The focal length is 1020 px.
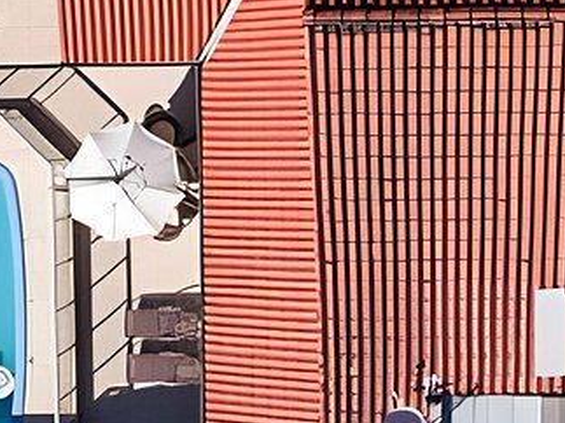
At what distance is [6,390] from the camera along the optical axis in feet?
63.0

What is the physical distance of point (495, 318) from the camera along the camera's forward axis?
44.8ft

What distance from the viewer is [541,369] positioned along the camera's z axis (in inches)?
538

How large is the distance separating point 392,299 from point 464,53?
3.50m

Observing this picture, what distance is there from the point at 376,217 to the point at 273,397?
14.9 ft

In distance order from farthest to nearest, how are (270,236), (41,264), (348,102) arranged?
(41,264)
(270,236)
(348,102)

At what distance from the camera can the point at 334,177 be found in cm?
1303

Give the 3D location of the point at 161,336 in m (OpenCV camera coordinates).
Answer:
(-2.12, 2.23, 18.73)

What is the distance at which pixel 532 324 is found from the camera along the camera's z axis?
1357cm

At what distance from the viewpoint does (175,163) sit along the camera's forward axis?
17.6 metres

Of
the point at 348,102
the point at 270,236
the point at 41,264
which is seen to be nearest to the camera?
the point at 348,102

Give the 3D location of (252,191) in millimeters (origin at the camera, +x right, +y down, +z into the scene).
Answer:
(-452, -321, 16264)

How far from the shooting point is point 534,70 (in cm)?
1226

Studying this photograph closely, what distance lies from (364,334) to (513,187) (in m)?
2.86

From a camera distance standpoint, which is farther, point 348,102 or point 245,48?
point 245,48

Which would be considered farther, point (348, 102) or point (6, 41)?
point (6, 41)

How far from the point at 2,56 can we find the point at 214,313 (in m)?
6.40

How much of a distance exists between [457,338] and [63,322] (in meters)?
8.06

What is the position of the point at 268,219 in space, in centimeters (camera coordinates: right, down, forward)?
(-20, 12, 1615)

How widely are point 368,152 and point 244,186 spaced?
3860mm

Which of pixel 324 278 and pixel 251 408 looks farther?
pixel 251 408

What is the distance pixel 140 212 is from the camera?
17237 mm

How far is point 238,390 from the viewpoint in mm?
16793
